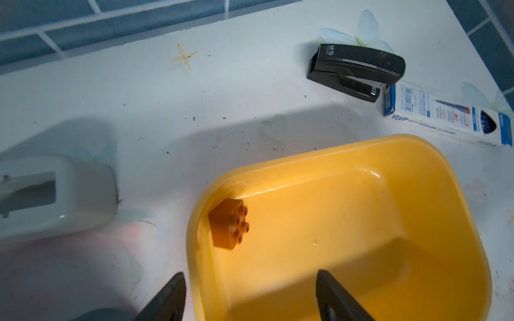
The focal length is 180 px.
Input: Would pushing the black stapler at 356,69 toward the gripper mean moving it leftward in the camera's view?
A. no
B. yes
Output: B. yes
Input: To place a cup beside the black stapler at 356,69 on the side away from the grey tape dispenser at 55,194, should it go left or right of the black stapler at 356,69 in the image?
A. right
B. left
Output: A. right
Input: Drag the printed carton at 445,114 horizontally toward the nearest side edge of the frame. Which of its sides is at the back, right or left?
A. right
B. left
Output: B. left
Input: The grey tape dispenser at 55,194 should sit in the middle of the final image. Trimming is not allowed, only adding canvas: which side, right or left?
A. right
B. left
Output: B. left
